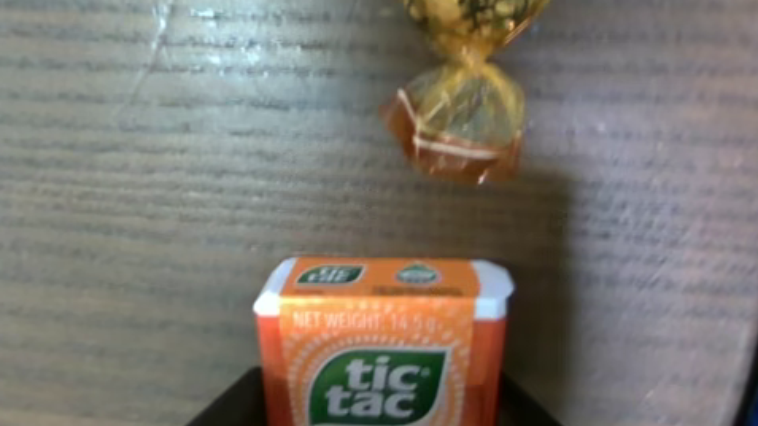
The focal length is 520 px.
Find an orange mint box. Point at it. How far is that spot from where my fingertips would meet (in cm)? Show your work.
Where the fingertips would meet: at (368, 405), depth ≈ 9.6 cm
Orange mint box: at (383, 326), depth ≈ 7.5 cm
Ahead = object depth − fingertip depth = 7.5 − 9.6 = -2.1 cm
Right of the fingertips ≈ 0.2 cm
Down from the fingertips ≈ -1.9 cm
Distance = √(ahead² + right² + down²) = √((-2.1)² + 0.2² + (-1.9)²) = 2.8 cm
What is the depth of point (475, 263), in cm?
8.7
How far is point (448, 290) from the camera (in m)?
0.077
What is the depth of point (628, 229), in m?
0.084
